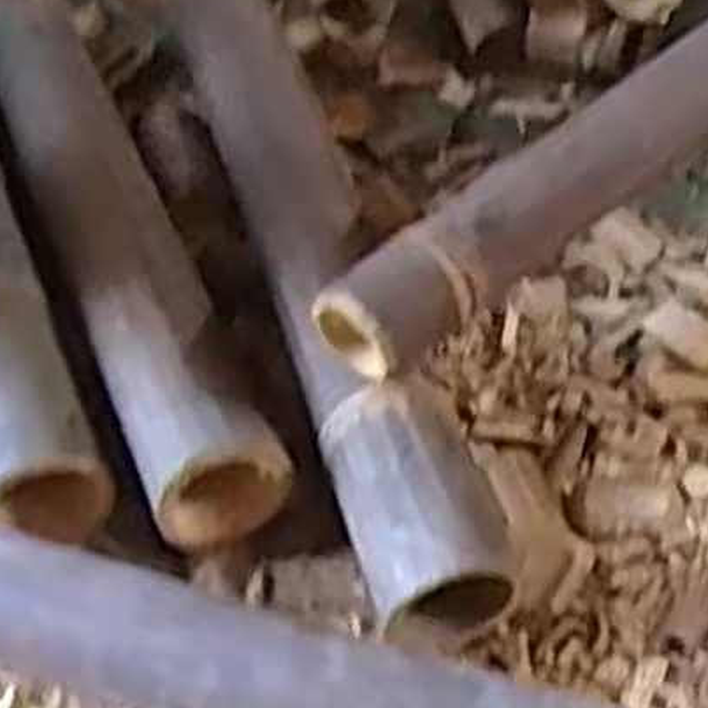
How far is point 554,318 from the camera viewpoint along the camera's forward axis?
0.875 m

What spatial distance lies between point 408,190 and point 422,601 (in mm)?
374

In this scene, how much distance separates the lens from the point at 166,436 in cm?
76.7

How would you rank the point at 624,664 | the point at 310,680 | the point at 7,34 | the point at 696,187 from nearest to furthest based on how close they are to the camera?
the point at 310,680 → the point at 624,664 → the point at 696,187 → the point at 7,34

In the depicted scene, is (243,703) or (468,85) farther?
(468,85)

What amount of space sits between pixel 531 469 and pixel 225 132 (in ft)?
1.067

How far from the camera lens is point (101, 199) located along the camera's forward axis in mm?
939

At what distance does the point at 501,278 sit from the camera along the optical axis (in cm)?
75.9

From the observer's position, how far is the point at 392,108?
40.34 inches

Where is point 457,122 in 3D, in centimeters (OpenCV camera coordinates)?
(7.6, -16.7, 100.4)

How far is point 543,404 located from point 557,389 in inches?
0.59

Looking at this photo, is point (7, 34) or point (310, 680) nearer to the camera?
point (310, 680)

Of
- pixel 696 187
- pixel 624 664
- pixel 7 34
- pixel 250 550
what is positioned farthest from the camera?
pixel 7 34

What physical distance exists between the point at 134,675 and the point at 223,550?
6.62 inches

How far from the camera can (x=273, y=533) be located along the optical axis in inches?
31.67

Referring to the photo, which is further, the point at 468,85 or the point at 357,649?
the point at 468,85

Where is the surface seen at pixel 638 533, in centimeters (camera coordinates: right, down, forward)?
(16.1, 10.1, 76.7)

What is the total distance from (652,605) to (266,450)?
23.0cm

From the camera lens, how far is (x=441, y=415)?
2.449ft

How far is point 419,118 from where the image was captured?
3.321 ft

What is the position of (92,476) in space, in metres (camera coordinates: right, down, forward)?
(-0.146, 0.070, 0.794)

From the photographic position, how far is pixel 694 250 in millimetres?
902

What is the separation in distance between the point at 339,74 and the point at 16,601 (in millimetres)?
524
